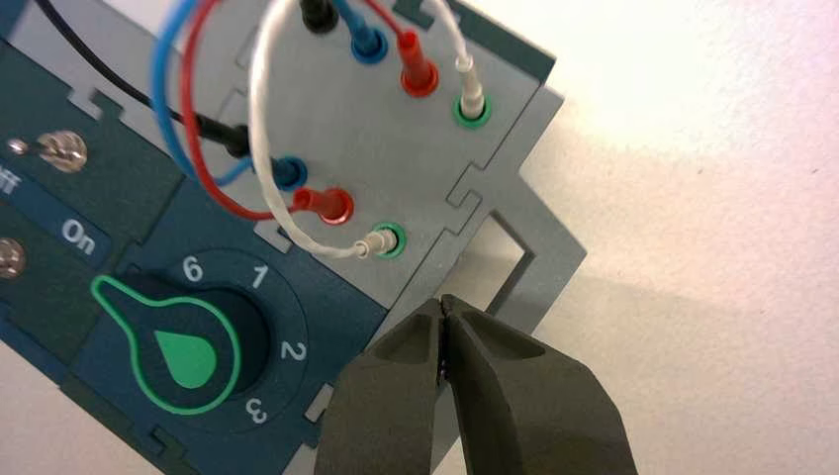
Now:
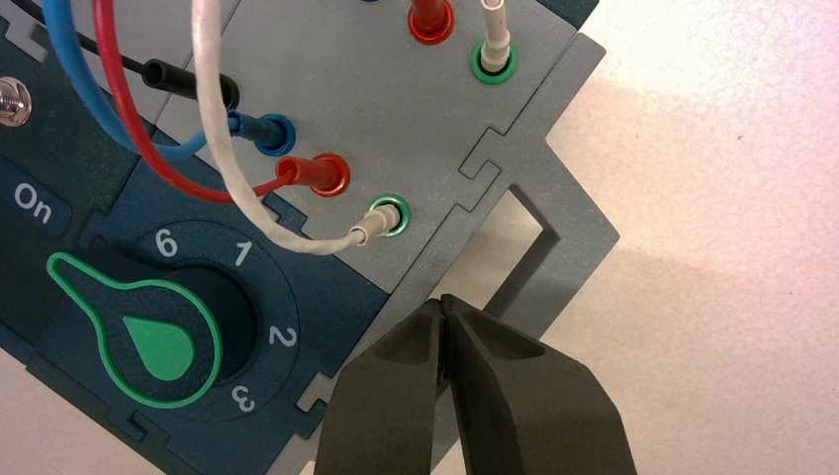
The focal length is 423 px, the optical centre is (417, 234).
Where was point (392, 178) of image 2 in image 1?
[389, 208]
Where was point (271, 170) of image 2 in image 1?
[290, 199]
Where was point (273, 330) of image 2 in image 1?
[285, 345]
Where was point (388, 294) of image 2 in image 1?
[387, 309]
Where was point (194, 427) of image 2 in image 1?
[210, 441]
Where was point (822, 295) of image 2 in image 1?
[791, 313]
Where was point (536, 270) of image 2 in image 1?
[517, 284]
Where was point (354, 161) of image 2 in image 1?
[357, 195]
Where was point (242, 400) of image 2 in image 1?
[255, 412]
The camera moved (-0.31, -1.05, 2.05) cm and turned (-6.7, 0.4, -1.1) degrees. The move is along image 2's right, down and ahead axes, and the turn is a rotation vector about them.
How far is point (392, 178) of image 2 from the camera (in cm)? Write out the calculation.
Match in image 1: (389, 208)
Lens distortion: small
With the camera's turn undone = (389, 208) rotated by (6.7, -0.4, 1.1) degrees = (387, 157)
Shift in y = 157 - 178 = -21 px
Pixels from centre = 157 - 234 = -77 px
Depth = (focal length * move down - pixels from centre * move ahead) / shift = (423 * (-1.05) - (-77) * 2.05) / (-21) = (-444.15 - (-157.85)) / (-21) = -286.3 / (-21) = 13.6 cm
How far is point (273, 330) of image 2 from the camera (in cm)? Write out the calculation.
Match in image 1: (285, 345)
Lens distortion: small
With the camera's turn undone = (285, 345) rotated by (6.7, -0.4, 1.1) degrees = (283, 291)
Shift in y = 291 - 330 = -39 px
Pixels from centre = 291 - 234 = 57 px
Depth = (focal length * move down - pixels from centre * move ahead) / shift = (423 * (-1.05) - 57 * 2.05) / (-39) = (-444.15 - 116.85) / (-39) = -561 / (-39) = 14.4 cm
